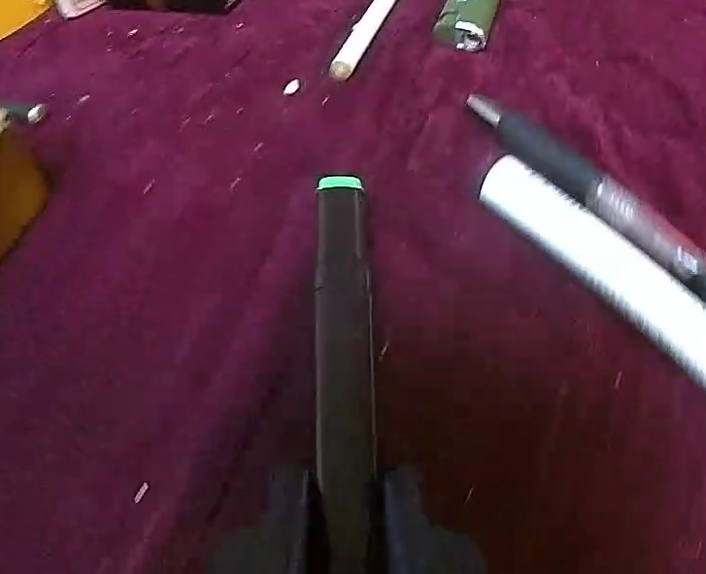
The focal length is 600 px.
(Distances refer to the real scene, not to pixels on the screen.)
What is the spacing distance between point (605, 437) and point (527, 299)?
0.042 meters

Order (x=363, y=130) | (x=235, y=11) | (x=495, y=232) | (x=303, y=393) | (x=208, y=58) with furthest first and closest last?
(x=235, y=11)
(x=208, y=58)
(x=363, y=130)
(x=495, y=232)
(x=303, y=393)

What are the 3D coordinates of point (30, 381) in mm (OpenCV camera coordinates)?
(-89, 25, 147)

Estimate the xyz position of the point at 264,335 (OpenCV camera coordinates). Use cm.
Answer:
(-2.3, 1.2, 15.1)

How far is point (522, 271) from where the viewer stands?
0.518ft

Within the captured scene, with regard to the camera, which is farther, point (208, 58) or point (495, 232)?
point (208, 58)

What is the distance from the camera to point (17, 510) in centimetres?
12.6

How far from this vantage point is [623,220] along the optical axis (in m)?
0.157

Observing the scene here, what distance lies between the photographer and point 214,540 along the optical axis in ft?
0.398

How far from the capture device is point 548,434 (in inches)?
5.19

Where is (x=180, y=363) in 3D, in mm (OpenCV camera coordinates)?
(-44, 19, 148)

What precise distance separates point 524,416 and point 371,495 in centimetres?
4.5

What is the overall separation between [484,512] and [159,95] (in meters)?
0.186

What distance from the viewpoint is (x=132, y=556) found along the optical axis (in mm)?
119

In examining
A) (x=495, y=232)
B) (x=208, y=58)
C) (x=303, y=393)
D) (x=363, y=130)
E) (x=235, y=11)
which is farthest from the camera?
(x=235, y=11)

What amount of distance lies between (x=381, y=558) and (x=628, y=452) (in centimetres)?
6.6

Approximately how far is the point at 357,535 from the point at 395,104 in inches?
5.72

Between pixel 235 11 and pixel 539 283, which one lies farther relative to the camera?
pixel 235 11

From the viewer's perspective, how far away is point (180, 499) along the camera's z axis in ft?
0.416

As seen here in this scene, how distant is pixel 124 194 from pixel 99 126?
4.4cm

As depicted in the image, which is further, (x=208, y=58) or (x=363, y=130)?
(x=208, y=58)

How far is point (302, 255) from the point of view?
165 mm

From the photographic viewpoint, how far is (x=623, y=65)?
0.213m
